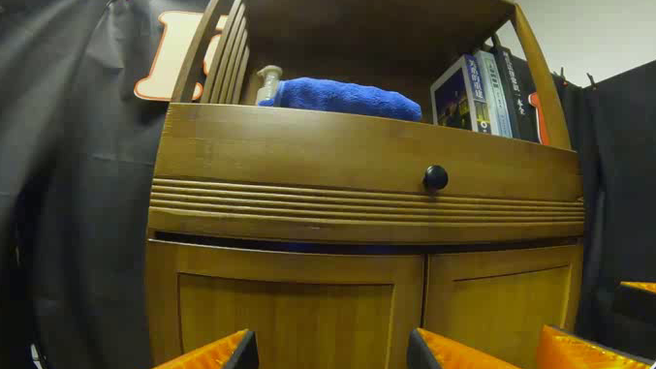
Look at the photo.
> Identify whichever of the spot at pixel (111, 77) and the folded blue towel at (345, 97) lies farther from the camera.
The spot at pixel (111, 77)
> what is distance of the black knob at (436, 177) to the camera
No need to be exact.
0.29 metres
> The spot at pixel (222, 187) — depth? No need to be exact.
0.27 metres
> Is distance camera to the wooden shoe cabinet at (364, 223) smaller than 0.58 metres? (Y/N)
Y
> Give me the range from the camera to the spot at pixel (346, 270). No need to be exact.
0.27 metres
> Of the spot at pixel (490, 116) and the spot at pixel (390, 75), which lies nearer to the camera?
The spot at pixel (490, 116)
